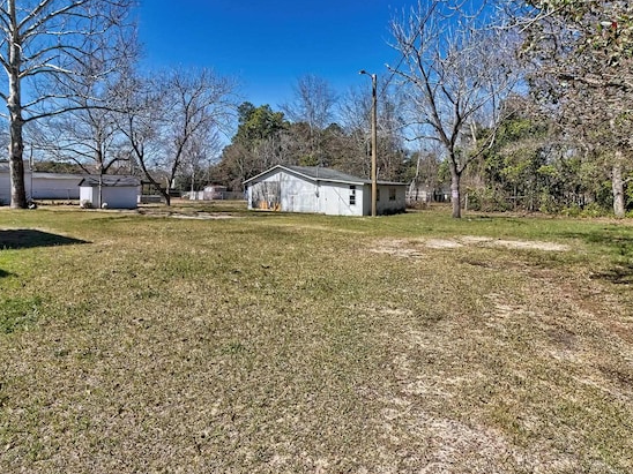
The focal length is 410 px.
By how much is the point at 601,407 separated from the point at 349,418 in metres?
1.75

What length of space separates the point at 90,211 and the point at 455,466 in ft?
80.1

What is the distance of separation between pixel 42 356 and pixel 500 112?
20399 mm

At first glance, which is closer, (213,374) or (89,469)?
(89,469)

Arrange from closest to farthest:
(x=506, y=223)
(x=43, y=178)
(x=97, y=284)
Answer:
(x=97, y=284) < (x=506, y=223) < (x=43, y=178)

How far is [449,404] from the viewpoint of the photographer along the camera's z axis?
2.82m

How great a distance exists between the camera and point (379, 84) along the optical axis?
30.4 metres

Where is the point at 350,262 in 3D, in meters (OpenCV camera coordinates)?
(0.66, 0.49, 7.88)

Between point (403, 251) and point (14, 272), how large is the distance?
7.12 meters

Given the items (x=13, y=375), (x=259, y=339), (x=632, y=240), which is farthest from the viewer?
(x=632, y=240)

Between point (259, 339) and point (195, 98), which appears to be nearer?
point (259, 339)

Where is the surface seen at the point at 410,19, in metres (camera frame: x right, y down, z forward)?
(3.94, -9.10, 17.08)

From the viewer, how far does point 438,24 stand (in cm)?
1712

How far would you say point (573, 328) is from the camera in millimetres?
4405

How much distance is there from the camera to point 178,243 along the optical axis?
9737 mm

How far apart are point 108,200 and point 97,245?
68.1 ft

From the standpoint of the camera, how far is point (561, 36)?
4.61 m

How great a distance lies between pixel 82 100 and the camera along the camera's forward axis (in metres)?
20.2

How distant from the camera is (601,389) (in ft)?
9.89

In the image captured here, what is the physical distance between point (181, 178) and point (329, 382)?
48774 mm

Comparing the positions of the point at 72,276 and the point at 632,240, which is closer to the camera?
the point at 72,276

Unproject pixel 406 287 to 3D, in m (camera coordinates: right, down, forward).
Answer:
(1.32, 0.75, 6.03)

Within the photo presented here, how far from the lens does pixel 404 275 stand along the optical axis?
6.85 m
